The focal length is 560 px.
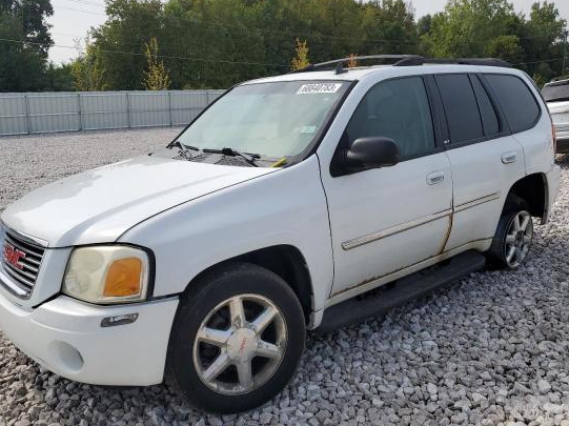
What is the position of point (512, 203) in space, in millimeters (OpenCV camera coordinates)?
(1991, -82, 4863)

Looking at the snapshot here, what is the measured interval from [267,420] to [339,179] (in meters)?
1.38

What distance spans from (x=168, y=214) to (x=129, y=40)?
56.0 meters

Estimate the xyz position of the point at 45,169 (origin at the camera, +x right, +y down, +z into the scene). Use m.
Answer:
(-5.33, -0.96, 12.41)

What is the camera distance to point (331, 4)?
73.4m

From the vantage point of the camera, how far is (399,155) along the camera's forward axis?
321 cm

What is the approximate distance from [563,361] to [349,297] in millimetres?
1364

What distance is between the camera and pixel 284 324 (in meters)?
2.95

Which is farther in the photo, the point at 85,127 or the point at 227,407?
the point at 85,127

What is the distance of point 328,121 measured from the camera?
10.9 ft

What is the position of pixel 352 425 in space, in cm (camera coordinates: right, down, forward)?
(35, 109, 284)

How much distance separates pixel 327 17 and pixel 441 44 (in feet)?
53.9

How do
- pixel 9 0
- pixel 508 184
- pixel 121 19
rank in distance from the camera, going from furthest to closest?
pixel 9 0 > pixel 121 19 > pixel 508 184

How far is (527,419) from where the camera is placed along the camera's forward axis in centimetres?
285

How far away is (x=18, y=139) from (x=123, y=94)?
6.62 metres

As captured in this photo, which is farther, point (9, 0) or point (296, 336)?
point (9, 0)

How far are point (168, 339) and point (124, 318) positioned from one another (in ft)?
0.81

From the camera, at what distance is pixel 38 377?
3345 millimetres

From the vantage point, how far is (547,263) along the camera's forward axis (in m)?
5.20

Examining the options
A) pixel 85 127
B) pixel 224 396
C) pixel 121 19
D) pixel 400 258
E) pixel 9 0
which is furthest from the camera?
pixel 9 0

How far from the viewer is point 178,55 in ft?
189

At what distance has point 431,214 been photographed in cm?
379

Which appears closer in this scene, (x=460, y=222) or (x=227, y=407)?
(x=227, y=407)
